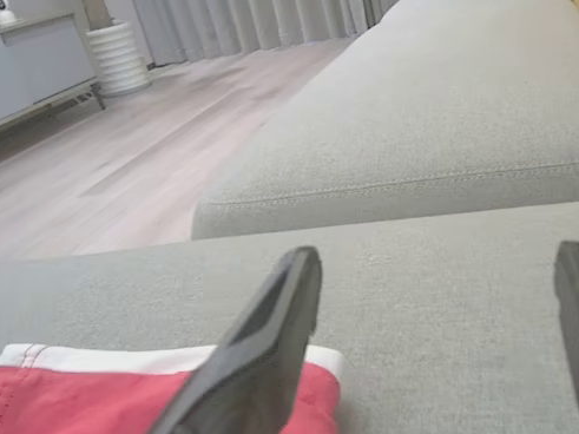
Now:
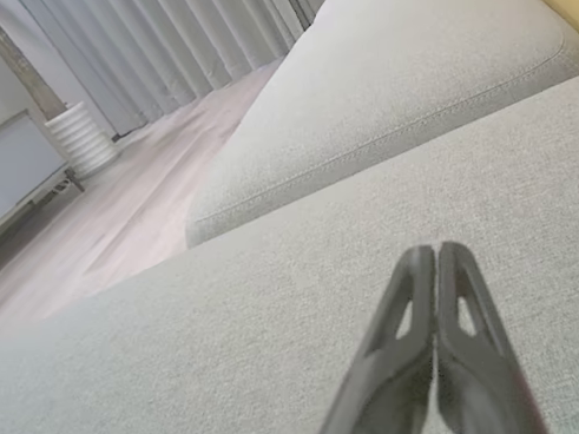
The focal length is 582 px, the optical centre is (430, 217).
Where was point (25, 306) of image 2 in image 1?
[9, 209]
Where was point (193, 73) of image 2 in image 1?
[246, 27]
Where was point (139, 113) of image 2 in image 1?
[181, 50]
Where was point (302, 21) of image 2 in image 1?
[367, 12]
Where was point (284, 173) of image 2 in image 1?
[319, 184]
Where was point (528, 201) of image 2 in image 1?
out of view
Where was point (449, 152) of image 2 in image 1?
[522, 245]
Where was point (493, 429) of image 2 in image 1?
on the gripper
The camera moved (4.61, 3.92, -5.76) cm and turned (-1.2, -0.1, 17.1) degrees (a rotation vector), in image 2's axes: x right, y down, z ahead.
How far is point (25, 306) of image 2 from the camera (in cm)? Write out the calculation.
Match in image 1: (9, 209)
Lens distortion: too large to triangulate
Depth ≈ 188.7 cm
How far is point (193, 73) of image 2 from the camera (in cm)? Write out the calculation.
Match in image 1: (246, 27)
Lens distortion: small
With the camera's turn undone = (246, 27) rotated by (1.2, 0.1, -17.1) degrees = (196, 77)
Disparity in y = 77 − 73 = 4 px, too small to triangulate
Depth ≈ 389.7 cm
